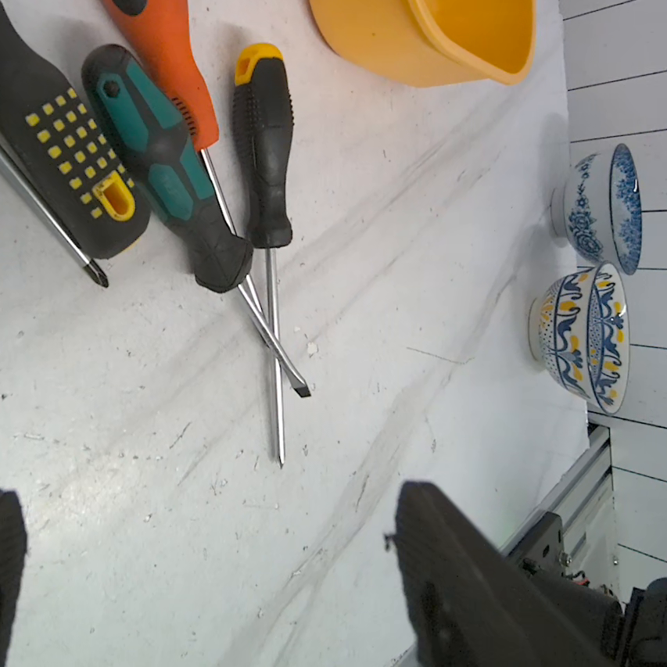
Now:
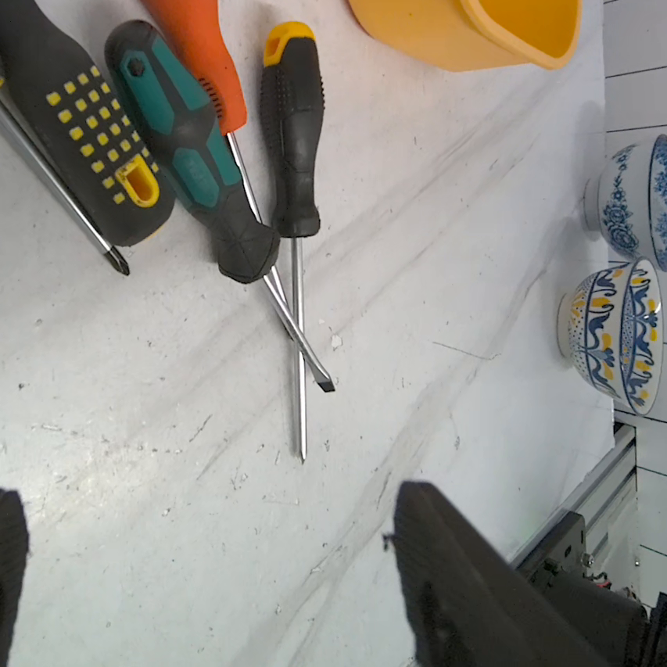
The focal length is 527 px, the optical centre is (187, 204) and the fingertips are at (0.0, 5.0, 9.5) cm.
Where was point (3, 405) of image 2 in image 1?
out of view
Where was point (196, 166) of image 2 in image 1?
[171, 181]
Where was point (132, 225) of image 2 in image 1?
[110, 238]
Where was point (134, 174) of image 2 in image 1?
[111, 190]
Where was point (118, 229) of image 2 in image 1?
[96, 243]
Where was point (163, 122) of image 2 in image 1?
[138, 140]
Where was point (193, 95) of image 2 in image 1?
[167, 113]
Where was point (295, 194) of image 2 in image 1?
[267, 206]
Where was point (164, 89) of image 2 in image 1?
[139, 109]
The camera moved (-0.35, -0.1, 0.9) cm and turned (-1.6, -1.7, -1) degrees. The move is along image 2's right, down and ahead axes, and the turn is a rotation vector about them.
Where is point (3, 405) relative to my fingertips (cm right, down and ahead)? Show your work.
In image 1: out of view, so can't triangulate
Estimated depth ≈ 16.5 cm
Right of the camera ≈ -5.8 cm
Down from the camera ≈ 5.9 cm
From the fingertips = (right, down, depth) - fingertips = (-5.8, 5.9, 16.5) - (0.0, 5.0, 9.5) = (-5.8, 0.9, 7.0) cm
Would the fingertips close on that exact spot? no
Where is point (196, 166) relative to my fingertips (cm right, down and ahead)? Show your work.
In image 1: (171, 181)
Lens distortion: small
Corrected for the turn = (171, 181) rotated by (1.6, 1.7, 1) degrees = (187, 166)
Disparity in x = 187 - 196 = -9 px, too small to triangulate
Estimated depth ≈ 18.1 cm
Right of the camera = (x - centre x) * depth / focal length = (196 - 187) * 18.1 / 527 = 0.3 cm
Down from the camera = (y - centre y) * depth / focal length = (166 - 204) * 18.1 / 527 = -1.3 cm
From the fingertips = (right, down, depth) - fingertips = (0.3, -1.3, 18.1) - (0.0, 5.0, 9.5) = (0.3, -6.3, 8.6) cm
Would the fingertips close on that exact spot? no
